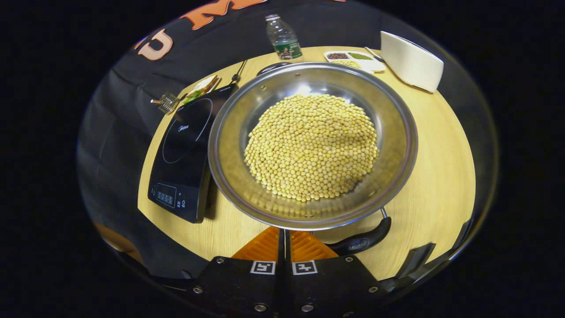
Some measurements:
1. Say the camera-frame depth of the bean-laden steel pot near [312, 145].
It's about 18.2 cm away.
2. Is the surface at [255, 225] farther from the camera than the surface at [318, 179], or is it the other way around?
The surface at [255, 225].
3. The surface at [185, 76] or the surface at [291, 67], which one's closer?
The surface at [291, 67] is the nearer one.
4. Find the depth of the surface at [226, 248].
Estimated at 19.0 cm.
